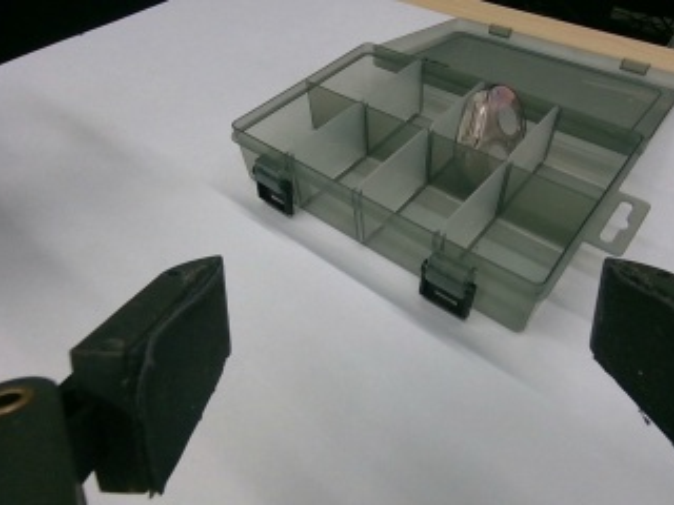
Determine whether the point at (47,274) is positioned at a distance of less than 10 centimetres from the camera.
Answer:
Nope
What is the direct line distance between the box @ (399,179) and the point at (192,169)? Answer in a sentence. Write None for anything that's not in the picture.
Answer:
It's about 14.5 centimetres.
